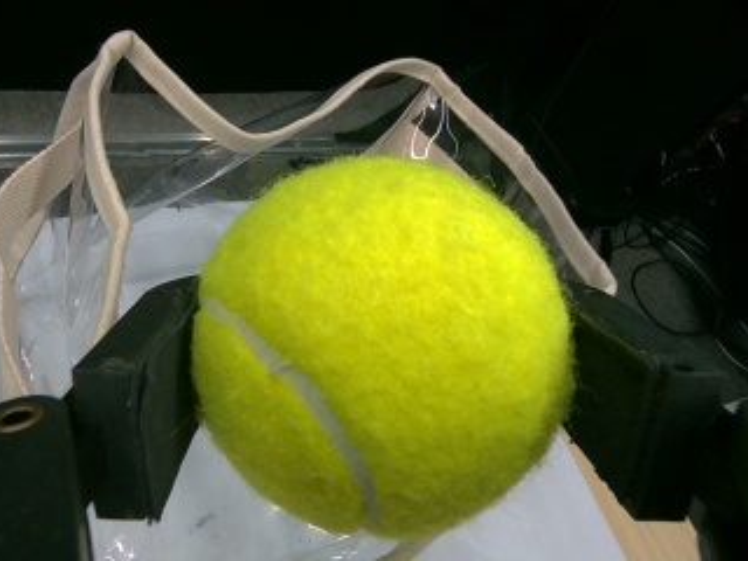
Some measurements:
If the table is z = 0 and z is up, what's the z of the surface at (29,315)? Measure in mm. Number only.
0
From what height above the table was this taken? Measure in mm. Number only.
332
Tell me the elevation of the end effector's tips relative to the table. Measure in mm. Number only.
238
